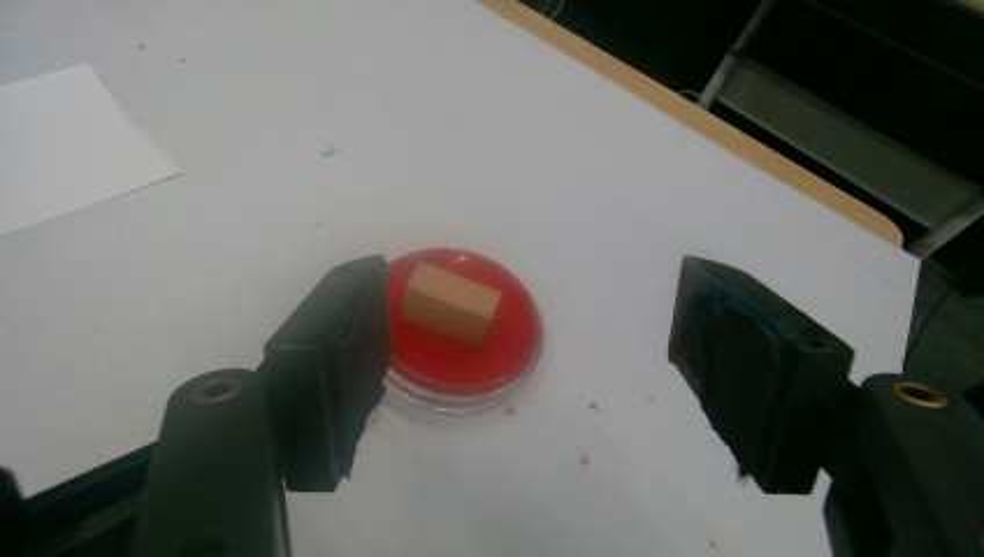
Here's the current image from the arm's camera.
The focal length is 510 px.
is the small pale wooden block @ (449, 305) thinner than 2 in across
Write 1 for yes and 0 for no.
1
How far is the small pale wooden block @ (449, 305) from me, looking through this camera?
About 0.193 m.
